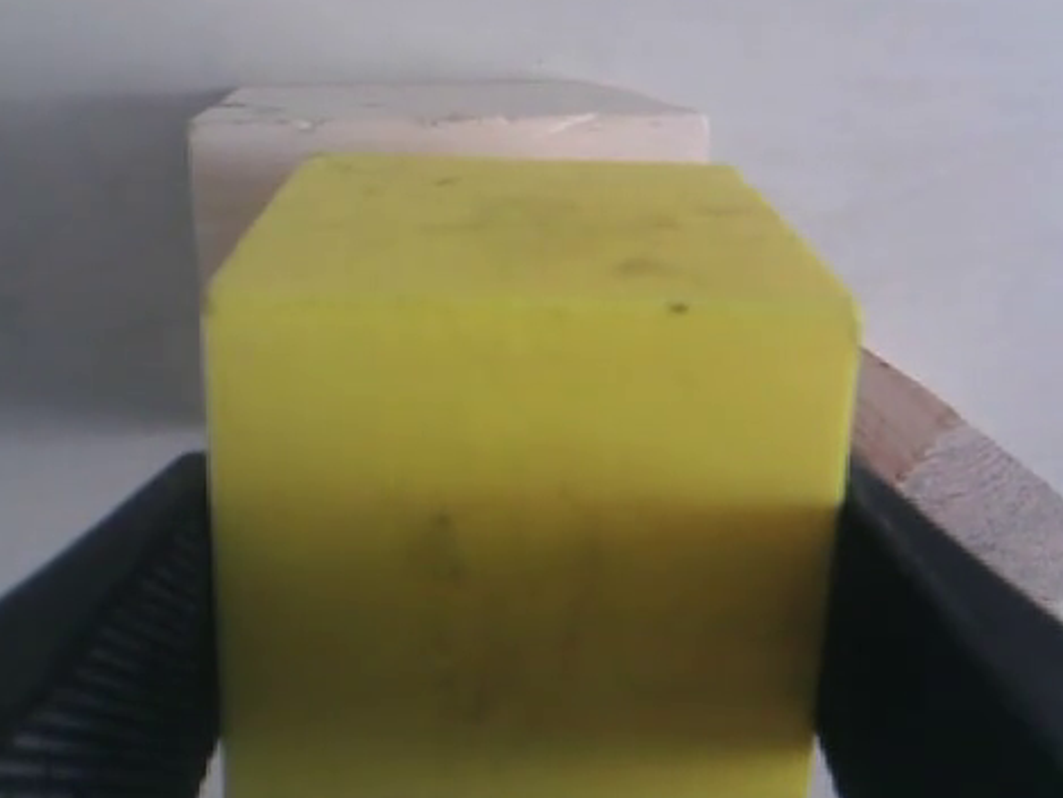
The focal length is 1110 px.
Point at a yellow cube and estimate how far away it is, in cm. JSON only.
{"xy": [533, 404], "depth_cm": 10.0}
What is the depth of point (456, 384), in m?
0.099
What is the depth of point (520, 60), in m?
0.246
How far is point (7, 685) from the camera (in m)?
0.073
